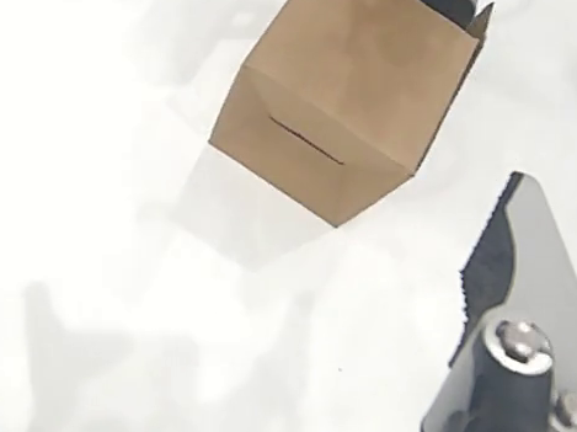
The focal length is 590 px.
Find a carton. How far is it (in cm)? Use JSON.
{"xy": [334, 85], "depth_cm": 23.8}
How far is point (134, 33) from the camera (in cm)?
32.2
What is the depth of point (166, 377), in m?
0.257
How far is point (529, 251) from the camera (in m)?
0.099
